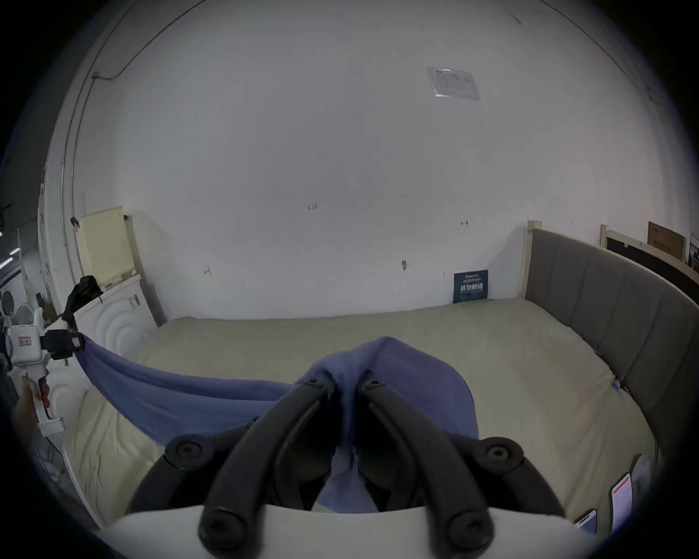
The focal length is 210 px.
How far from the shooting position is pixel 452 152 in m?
0.650

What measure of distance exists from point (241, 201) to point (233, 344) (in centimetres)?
60.7

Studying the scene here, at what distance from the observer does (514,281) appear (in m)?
0.799

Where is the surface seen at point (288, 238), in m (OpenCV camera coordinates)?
(-0.252, -0.172, 0.823)

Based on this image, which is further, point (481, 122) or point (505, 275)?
point (505, 275)

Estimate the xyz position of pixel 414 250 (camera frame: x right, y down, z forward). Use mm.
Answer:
(259, -119, 803)

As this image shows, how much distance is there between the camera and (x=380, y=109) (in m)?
0.615

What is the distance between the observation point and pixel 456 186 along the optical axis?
2.282ft

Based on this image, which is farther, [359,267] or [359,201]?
[359,267]

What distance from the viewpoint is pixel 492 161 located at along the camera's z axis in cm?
63.6

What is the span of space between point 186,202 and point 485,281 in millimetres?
1500

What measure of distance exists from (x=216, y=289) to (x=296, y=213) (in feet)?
1.977

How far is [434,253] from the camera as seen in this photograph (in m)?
0.799

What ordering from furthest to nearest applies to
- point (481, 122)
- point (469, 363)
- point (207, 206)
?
1. point (207, 206)
2. point (481, 122)
3. point (469, 363)

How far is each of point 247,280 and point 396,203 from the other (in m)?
0.742

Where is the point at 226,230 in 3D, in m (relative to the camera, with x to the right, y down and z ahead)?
(-0.570, -0.229, 0.829)

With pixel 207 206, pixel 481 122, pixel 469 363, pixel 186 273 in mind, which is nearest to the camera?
pixel 469 363

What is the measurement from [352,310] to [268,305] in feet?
1.333

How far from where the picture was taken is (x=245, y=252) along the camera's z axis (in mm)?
859

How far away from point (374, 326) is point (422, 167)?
0.638 metres

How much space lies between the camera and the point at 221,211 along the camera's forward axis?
2.619ft

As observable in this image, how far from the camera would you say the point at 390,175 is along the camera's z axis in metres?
0.710
